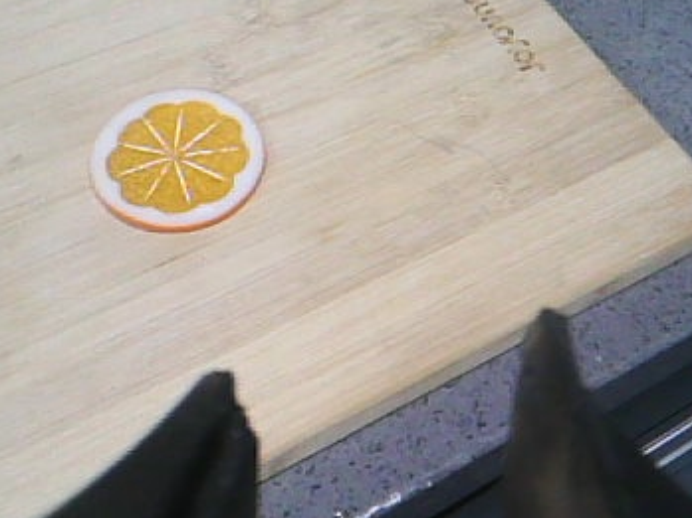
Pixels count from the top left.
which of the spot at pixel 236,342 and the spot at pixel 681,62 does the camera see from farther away the spot at pixel 681,62
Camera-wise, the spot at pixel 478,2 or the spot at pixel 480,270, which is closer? the spot at pixel 480,270
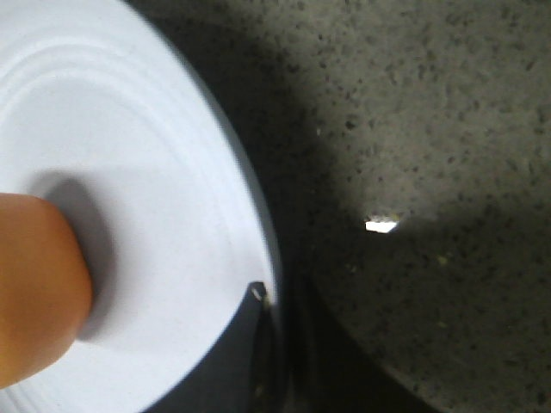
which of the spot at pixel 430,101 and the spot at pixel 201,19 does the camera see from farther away the spot at pixel 201,19
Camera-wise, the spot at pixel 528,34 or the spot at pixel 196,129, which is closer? the spot at pixel 528,34
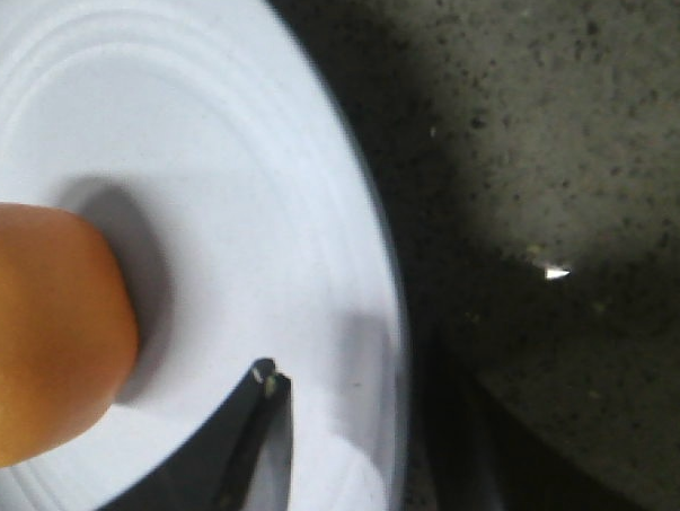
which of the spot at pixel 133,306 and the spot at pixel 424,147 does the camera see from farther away the spot at pixel 133,306
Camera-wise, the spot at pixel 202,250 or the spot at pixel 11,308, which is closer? the spot at pixel 11,308
